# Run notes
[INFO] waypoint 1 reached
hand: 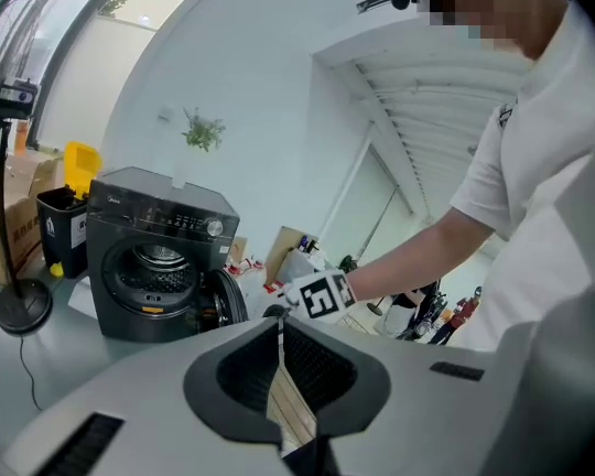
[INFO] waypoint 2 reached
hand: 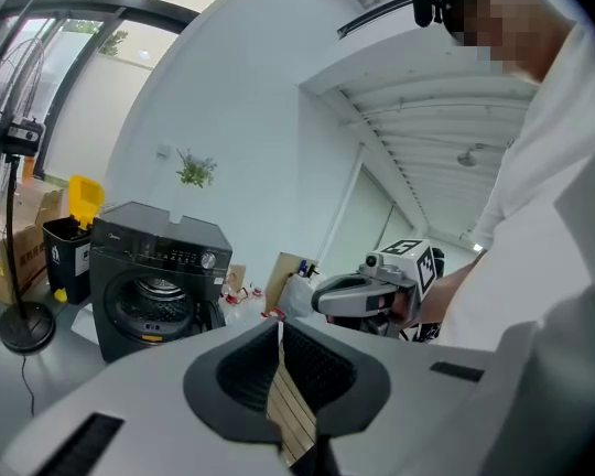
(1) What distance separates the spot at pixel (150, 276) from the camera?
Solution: 503 millimetres or so.
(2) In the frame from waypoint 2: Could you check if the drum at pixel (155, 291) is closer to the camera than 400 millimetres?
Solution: No.
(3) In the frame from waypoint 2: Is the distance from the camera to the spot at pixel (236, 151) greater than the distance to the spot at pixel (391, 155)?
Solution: No.
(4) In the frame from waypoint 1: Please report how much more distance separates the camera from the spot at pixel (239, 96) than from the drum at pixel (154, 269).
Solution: Depth difference is 219 millimetres.
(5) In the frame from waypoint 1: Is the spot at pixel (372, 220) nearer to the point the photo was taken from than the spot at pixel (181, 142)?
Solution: No.
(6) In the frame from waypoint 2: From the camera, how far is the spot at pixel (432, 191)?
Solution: The spot at pixel (432, 191) sits about 2373 millimetres away.
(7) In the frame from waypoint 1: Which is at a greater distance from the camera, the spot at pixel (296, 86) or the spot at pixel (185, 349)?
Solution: the spot at pixel (296, 86)
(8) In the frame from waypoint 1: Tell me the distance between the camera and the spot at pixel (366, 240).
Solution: It's 3010 millimetres away.
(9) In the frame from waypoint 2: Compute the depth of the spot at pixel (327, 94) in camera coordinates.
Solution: It's about 1397 millimetres away.
